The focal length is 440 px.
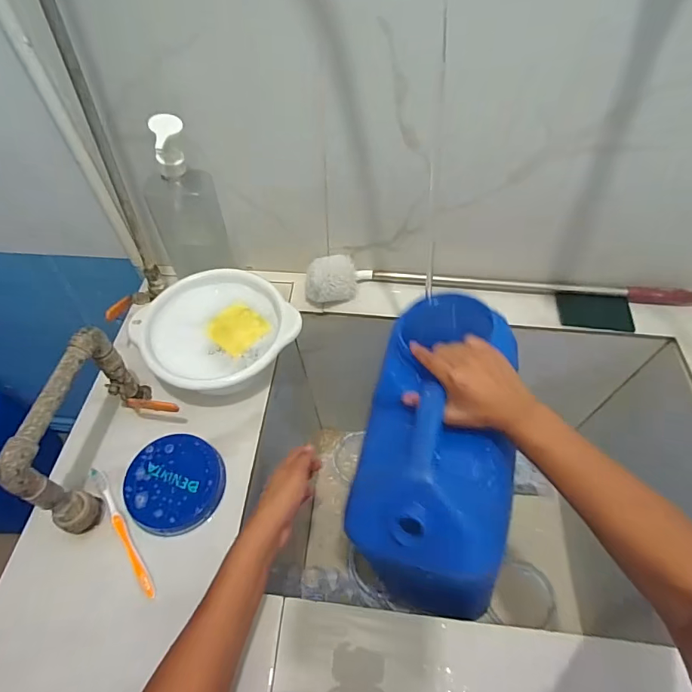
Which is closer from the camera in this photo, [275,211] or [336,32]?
[336,32]

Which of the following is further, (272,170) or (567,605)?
(567,605)

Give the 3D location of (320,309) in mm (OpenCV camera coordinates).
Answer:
(-45, -59, 716)

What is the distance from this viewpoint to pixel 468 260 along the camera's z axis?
69.4 centimetres

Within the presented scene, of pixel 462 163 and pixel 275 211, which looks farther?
pixel 275 211

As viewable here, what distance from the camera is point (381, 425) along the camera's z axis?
1.739 ft

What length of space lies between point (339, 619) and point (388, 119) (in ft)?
1.918

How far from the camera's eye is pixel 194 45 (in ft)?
1.719

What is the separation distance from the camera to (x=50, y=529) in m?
0.502

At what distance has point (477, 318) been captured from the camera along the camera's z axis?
1.825 feet

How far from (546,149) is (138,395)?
0.619m

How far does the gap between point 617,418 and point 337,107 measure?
657mm

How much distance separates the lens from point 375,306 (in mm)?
730

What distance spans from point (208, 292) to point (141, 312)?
0.323 feet

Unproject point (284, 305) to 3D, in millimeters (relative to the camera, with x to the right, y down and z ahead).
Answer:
(-88, -57, 612)

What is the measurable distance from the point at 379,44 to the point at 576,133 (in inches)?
9.91

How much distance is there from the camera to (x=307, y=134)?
0.576m

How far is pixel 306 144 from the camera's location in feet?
1.915

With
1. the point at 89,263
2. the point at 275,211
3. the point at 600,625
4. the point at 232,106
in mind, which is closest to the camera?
the point at 232,106

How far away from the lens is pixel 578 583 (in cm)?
85.6

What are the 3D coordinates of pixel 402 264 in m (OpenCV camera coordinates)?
(0.088, -0.131, 0.722)

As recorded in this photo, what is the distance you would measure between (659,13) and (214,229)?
55.1 cm

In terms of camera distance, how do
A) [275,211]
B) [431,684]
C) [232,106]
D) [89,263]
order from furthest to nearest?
[89,263]
[275,211]
[232,106]
[431,684]
